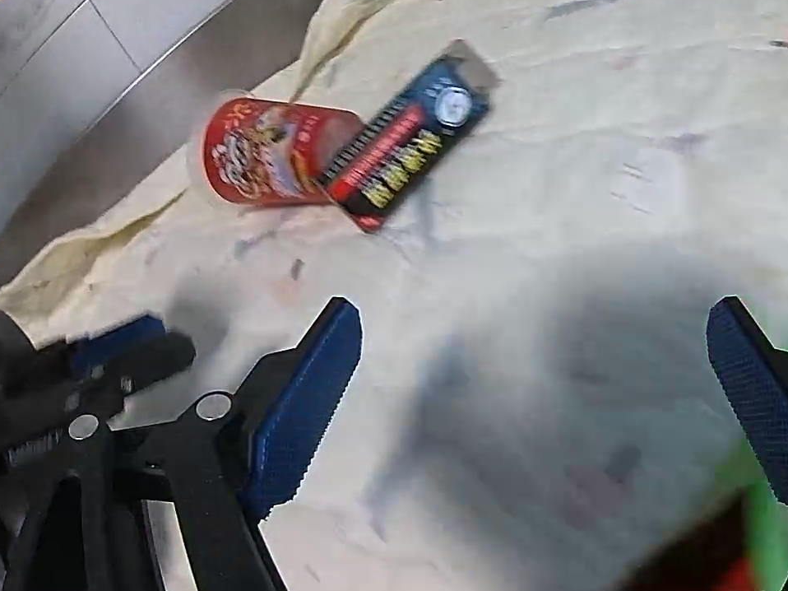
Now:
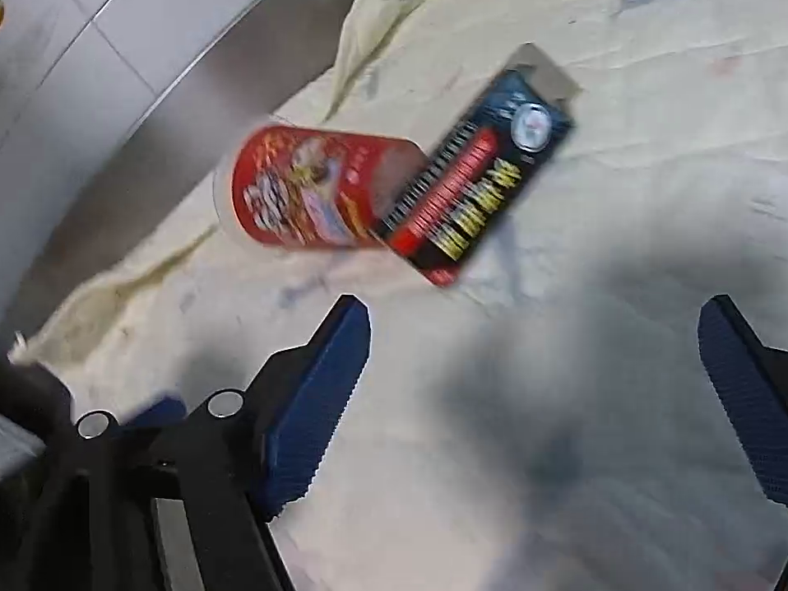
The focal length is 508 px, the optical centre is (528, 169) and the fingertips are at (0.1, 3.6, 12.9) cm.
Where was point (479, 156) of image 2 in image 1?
[407, 126]
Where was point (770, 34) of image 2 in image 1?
[669, 38]
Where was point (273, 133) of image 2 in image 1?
[242, 103]
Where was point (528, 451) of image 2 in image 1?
[424, 366]
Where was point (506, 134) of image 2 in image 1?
[431, 110]
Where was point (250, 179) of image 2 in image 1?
[219, 138]
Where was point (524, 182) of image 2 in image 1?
[444, 150]
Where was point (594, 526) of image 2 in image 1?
[472, 427]
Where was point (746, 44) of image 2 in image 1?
[648, 46]
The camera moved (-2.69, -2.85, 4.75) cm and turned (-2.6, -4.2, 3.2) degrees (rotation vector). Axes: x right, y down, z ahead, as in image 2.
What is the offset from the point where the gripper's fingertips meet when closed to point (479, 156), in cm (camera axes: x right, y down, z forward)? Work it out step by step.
Match in image 1: (407, 126)
Lens distortion: small
Corrected for the turn = (407, 126) rotated by (2.6, 4.2, -3.2) degrees = (442, 109)
Shift in y = 109 - 156 = -47 px
Pixels from centre = 109 - 169 = -60 px
Depth = (focal length * move down - pixels from centre * move ahead) / shift = (508 * (-2.85) - (-60) * 4.75) / (-47) = (-1447.8 - (-285)) / (-47) = -1162.8 / (-47) = 24.7 cm
Right of the camera = (x - centre x) * depth / focal length = (479 - 528) * 24.7 / 508 = -2.4 cm
Down from the camera = (y - centre y) * depth / focal length = (156 - 169) * 24.7 / 508 = -0.6 cm
Offset = (right, down, depth) - fingertips = (-2.4, -0.6, 24.7) - (0.1, 3.6, 12.9) = (-2.5, -4.2, 11.8) cm
Between the fingers? no
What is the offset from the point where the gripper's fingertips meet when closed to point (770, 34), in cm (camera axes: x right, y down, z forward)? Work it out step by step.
Match in image 1: (669, 38)
Lens distortion: too large to triangulate
Estimated depth ~ 25.3 cm
Right of the camera ~ 13.5 cm
Down from the camera ~ -7.6 cm
Offset = (right, down, depth) - fingertips = (13.5, -7.6, 25.3) - (0.1, 3.6, 12.9) = (13.4, -11.2, 12.4) cm
Between the fingers? no
